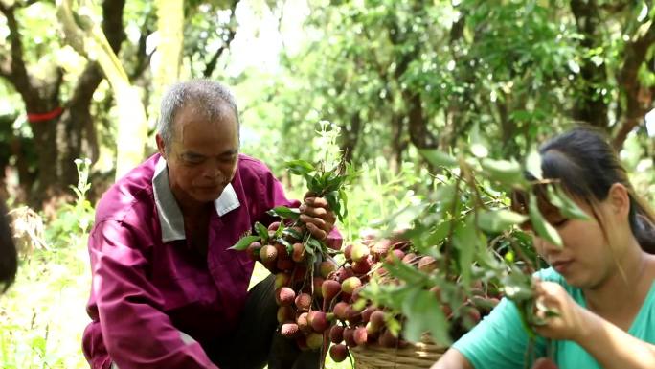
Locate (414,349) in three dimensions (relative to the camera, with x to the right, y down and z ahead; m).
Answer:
(0.19, 0.36, 1.93)

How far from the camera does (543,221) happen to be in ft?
4.07

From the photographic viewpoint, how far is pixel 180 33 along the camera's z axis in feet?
17.1

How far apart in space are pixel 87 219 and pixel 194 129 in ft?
6.56

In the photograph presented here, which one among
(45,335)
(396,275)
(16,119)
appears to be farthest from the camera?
(16,119)

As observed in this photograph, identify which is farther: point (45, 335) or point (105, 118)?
point (105, 118)

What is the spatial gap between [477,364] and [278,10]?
344 inches

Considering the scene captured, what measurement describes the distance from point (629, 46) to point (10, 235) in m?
5.82

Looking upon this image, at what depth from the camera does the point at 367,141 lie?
12914 mm

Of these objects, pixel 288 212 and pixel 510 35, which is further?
pixel 510 35

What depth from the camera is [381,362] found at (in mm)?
2004

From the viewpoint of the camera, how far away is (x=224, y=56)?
1226cm

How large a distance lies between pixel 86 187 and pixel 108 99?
7.16 metres

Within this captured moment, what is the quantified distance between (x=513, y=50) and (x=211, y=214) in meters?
4.67

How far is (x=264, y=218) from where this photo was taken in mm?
2666

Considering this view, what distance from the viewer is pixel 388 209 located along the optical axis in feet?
16.7

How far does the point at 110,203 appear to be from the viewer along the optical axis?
2.36m

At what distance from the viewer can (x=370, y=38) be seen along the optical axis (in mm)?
10273

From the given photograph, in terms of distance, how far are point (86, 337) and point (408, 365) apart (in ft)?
3.19

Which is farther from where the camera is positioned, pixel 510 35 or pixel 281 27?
pixel 281 27

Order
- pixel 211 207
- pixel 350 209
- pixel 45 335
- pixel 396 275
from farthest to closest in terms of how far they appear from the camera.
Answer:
pixel 350 209, pixel 45 335, pixel 211 207, pixel 396 275

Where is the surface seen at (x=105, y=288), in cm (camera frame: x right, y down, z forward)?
(-56, 26, 220)

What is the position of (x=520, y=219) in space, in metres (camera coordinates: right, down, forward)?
(0.27, 0.05, 1.20)
